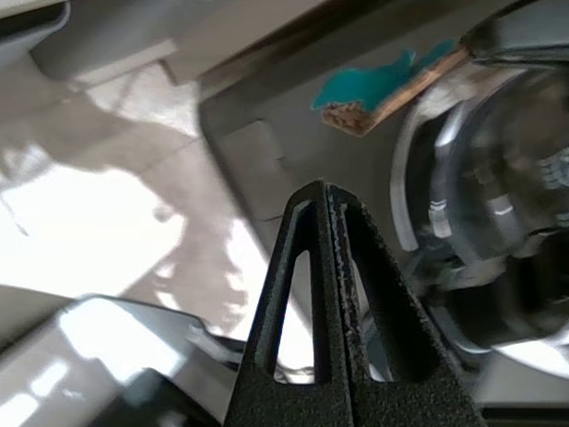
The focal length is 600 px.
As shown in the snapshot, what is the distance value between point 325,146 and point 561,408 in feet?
1.693

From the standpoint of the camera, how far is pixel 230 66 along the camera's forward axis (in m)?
0.973

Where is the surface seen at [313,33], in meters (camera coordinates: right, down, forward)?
(0.039, -0.254, 0.860)

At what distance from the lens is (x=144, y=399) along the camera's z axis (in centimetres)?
58.9

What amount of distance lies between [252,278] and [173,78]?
0.368 metres

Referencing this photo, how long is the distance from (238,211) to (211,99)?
0.657 ft

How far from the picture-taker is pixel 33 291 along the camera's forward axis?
77.9 centimetres

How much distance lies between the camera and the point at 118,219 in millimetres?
893

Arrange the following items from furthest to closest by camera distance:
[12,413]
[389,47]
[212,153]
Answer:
[212,153]
[389,47]
[12,413]

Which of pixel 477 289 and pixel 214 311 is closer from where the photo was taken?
pixel 477 289

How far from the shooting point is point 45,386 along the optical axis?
0.517m

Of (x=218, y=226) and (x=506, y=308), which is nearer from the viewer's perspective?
(x=506, y=308)

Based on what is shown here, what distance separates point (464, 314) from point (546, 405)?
45.1 centimetres

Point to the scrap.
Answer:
(373, 88)

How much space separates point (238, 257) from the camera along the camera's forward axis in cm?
104.7

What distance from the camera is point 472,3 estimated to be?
0.703 m

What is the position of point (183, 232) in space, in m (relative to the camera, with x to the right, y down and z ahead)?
(-0.165, 0.031, 0.974)

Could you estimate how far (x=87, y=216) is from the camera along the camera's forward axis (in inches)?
33.77
